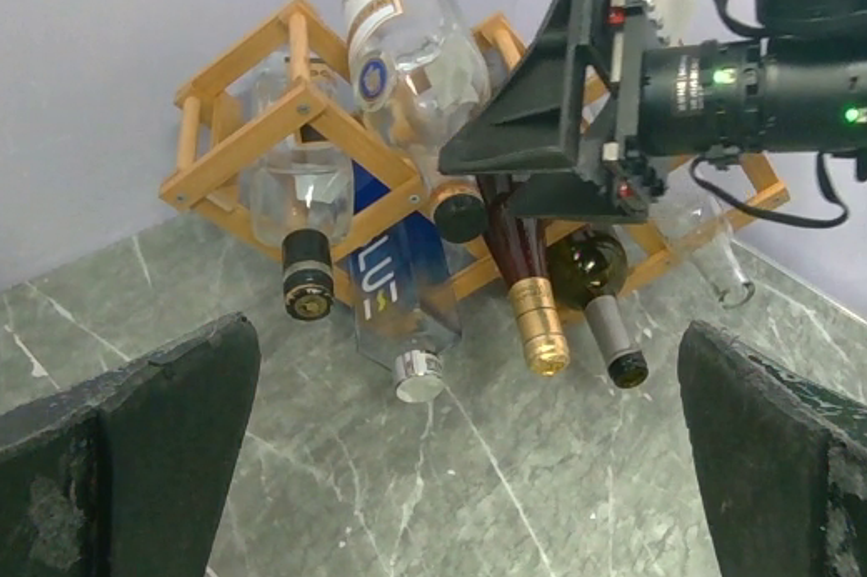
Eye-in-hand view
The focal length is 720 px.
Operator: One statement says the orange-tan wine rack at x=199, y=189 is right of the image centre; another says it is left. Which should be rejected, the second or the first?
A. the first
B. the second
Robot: A
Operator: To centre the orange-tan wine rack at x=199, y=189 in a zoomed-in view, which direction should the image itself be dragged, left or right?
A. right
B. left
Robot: A
